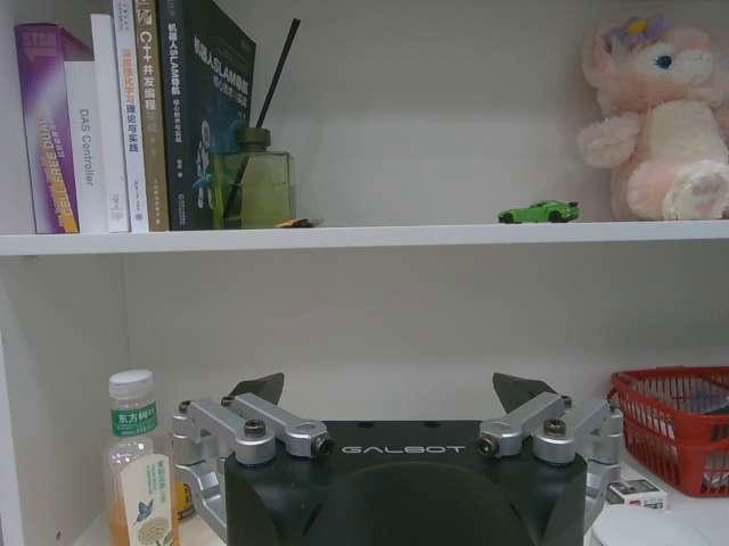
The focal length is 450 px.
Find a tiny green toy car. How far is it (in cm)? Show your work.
Location: (539, 213)
Endpoints: (499, 213), (580, 210)
Size in the image = √((580 − 499)² + (213 − 210)²) = 81 px
True size ≈ 8.2 cm
Distance = focal length × true size ÷ size in the image = 450 × 8.2 ÷ 81 = 45.6 cm
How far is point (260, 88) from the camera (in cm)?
62.5
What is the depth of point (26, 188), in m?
0.44
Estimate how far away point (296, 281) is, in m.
0.66
